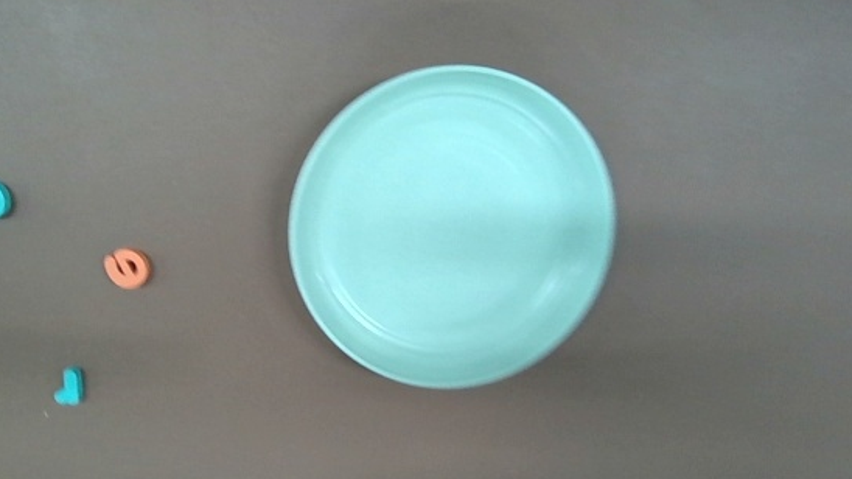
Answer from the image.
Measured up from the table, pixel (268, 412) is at 0.0cm.
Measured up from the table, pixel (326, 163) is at 1.8cm.
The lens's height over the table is 39.0cm.
